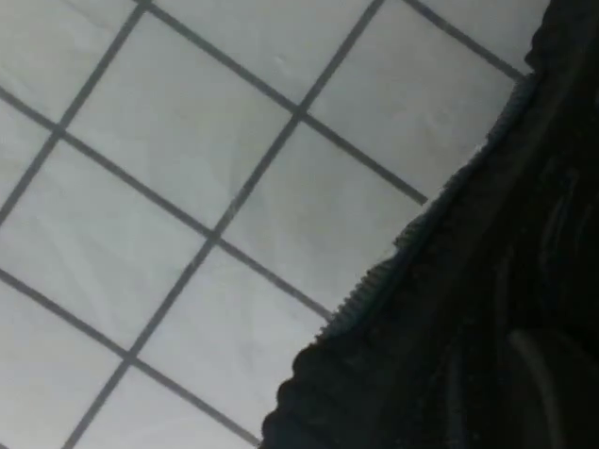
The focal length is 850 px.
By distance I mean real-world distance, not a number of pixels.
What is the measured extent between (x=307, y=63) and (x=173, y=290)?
0.228 feet

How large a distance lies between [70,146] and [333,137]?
0.226 ft

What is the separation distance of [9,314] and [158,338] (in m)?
0.040

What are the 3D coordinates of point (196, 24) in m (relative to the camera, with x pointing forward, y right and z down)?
(0.217, -0.026, -0.051)

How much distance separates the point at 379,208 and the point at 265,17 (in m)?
0.058

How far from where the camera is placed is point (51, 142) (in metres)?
0.218

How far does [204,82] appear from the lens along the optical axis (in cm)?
21.9

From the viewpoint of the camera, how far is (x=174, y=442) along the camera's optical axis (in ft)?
0.766

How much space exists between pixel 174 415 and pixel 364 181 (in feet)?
0.268

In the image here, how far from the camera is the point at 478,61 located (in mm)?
225

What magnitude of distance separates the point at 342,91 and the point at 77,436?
11.7 cm

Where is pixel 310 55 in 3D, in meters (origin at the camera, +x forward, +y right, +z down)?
(0.221, 0.003, -0.044)

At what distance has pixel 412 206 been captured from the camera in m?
0.229

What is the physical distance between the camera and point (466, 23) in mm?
224

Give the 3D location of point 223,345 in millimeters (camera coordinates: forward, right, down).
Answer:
(230, -21, 33)

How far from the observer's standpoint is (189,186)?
8.78 inches

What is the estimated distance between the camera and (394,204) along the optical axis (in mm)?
229

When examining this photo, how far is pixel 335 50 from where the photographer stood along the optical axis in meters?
0.221
